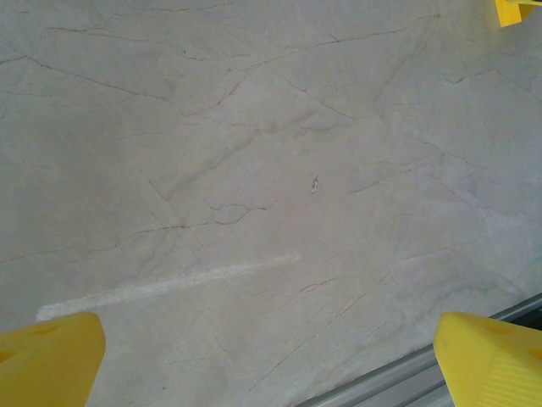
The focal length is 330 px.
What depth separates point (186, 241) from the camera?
0.186 meters

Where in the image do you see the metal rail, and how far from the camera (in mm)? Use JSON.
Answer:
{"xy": [423, 373], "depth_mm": 317}

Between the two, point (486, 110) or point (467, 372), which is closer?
point (467, 372)

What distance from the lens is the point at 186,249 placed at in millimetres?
187

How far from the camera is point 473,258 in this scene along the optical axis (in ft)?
1.047

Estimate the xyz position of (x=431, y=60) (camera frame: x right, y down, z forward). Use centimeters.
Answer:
(12.4, -10.8, 24.7)

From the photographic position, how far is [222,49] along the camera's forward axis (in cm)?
17.6

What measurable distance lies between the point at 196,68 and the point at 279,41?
53 mm

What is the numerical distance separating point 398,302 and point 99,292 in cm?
22.9

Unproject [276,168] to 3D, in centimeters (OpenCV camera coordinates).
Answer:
(0.6, -2.2, 20.4)

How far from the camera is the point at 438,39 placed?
0.247 m

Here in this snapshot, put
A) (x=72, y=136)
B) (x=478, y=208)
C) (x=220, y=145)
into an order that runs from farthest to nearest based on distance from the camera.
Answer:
(x=478, y=208)
(x=220, y=145)
(x=72, y=136)

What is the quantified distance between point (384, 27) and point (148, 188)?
0.610 ft

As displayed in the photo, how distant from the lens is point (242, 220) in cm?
20.0

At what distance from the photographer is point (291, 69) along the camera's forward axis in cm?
19.7

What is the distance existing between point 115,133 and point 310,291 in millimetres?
159

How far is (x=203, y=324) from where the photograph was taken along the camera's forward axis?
20.0 centimetres

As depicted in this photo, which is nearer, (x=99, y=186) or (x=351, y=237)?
(x=99, y=186)
